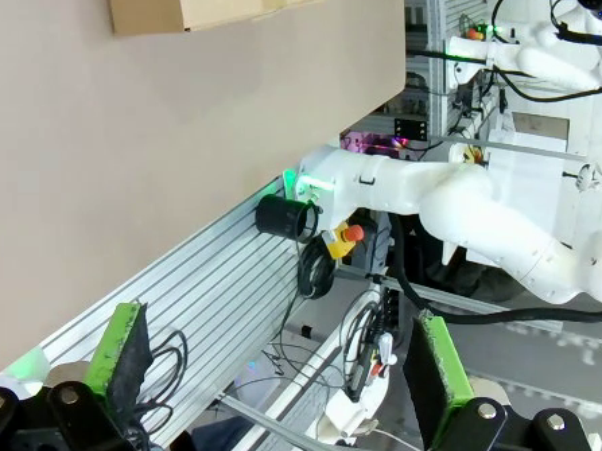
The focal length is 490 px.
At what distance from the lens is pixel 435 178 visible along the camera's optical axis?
36.90 inches

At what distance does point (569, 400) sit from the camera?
285.0 centimetres

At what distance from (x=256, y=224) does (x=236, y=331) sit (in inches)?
8.91

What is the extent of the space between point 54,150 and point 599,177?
3.08 meters

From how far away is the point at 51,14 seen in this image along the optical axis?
0.37 metres

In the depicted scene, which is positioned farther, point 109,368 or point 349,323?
point 349,323

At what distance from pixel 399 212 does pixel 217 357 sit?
470mm

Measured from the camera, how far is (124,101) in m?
0.47

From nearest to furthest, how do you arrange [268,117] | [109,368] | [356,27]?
[109,368]
[268,117]
[356,27]

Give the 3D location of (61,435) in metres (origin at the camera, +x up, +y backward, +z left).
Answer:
(-0.045, -0.087, 0.049)

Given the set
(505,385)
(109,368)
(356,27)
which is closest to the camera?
(109,368)

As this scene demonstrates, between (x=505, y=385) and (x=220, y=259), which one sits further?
(x=505, y=385)

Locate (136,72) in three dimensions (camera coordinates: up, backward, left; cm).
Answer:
(16.0, -47.3, 17.0)

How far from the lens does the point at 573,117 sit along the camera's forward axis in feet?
10.51

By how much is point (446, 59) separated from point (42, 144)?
172.0cm

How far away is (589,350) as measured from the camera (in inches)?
123.28

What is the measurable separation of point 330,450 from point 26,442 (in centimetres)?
87.8

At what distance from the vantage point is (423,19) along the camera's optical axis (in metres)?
1.87

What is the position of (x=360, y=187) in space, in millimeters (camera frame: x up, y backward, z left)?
(76, -990, -121)

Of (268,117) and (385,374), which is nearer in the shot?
(268,117)

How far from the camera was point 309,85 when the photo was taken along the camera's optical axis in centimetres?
75.4

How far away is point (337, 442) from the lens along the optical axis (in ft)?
4.17

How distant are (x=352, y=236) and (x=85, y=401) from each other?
3.547 ft
